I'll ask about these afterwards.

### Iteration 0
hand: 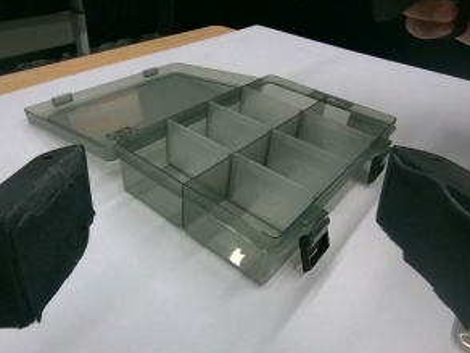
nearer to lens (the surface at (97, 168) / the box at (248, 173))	the box at (248, 173)

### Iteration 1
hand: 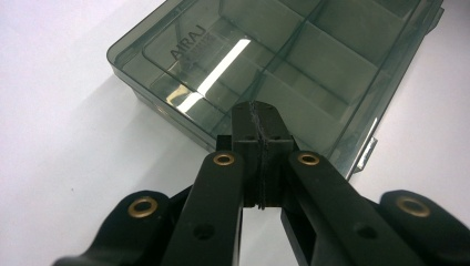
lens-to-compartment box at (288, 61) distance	0.18 m
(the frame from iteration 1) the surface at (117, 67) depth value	0.12 m
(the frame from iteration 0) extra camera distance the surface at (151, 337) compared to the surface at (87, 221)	0.08 m

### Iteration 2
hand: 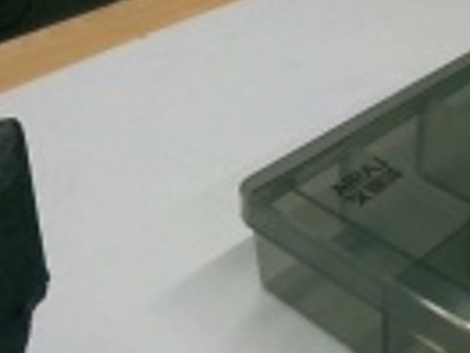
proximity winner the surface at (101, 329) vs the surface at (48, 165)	the surface at (101, 329)
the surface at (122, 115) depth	0.40 m
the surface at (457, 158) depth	0.31 m
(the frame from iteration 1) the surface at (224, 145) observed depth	0.09 m
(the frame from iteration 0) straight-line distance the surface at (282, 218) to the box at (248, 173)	0.04 m
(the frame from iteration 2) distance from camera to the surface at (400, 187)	0.26 m
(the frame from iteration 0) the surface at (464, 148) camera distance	0.36 m
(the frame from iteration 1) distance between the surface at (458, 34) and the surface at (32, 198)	0.36 m
